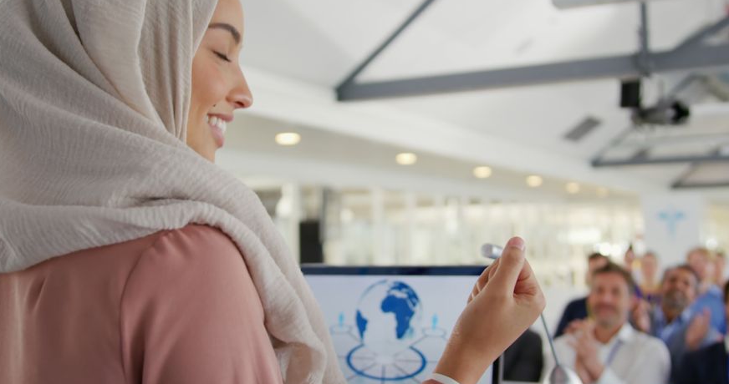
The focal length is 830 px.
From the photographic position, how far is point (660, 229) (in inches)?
396

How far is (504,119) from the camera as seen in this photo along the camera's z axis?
348 inches

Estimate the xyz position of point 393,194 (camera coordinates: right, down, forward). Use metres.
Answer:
(0.39, 0.04, 11.18)

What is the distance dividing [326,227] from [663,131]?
5657mm

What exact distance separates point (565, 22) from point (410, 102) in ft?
5.17

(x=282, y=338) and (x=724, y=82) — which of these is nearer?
(x=282, y=338)

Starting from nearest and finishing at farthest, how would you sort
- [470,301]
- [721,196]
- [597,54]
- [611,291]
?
[470,301]
[611,291]
[597,54]
[721,196]

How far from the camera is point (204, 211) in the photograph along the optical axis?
0.68 meters

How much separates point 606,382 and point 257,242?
3022 mm

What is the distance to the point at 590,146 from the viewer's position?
11268 mm

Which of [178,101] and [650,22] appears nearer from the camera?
[178,101]

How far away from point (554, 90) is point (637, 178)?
19.4 feet

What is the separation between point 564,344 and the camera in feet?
12.9

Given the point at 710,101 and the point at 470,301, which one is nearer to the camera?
the point at 470,301

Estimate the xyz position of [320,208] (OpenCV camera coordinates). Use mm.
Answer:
(-539, 201, 10236)

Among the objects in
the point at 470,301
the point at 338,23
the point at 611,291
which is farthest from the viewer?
the point at 338,23

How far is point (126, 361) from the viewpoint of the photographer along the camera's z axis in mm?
660

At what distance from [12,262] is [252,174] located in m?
7.64

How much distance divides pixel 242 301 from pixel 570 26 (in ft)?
24.2

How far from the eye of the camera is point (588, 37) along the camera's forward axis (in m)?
8.11

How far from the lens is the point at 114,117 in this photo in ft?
2.39

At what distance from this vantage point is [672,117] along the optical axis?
720 cm

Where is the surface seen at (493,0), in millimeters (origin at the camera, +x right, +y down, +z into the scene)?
(984, -1461, 6277)
